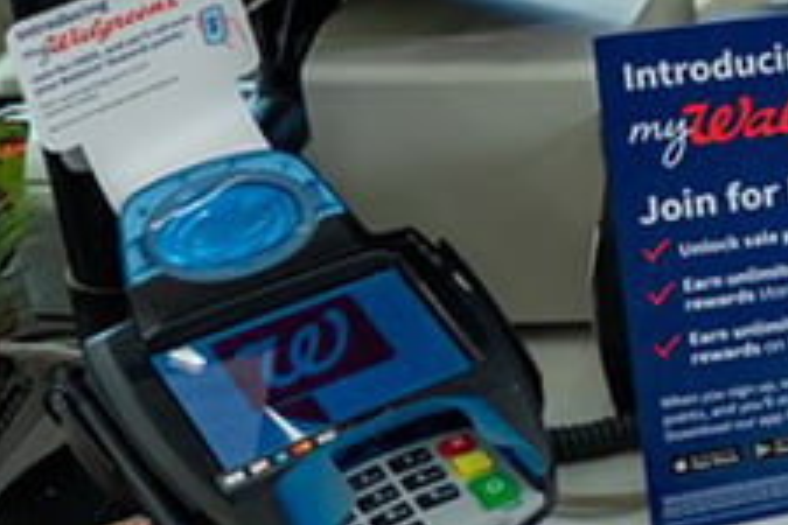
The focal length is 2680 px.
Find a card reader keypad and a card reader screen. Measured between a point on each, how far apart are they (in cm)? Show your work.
Card reader keypad: at (425, 509), depth ≈ 99.1 cm
Card reader screen: at (306, 372), depth ≈ 102.8 cm
Gap across the image ≈ 7.0 cm
Depth gap = 102.8 − 99.1 = 3.7 cm
Total distance = √(gap across the image² + depth gap²) = √(7.0² + 3.7²) = 7.9 cm
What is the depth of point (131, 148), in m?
1.071
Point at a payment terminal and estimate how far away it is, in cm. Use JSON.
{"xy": [316, 393], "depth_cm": 102.1}
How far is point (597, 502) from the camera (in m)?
1.136
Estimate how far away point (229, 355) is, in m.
1.034
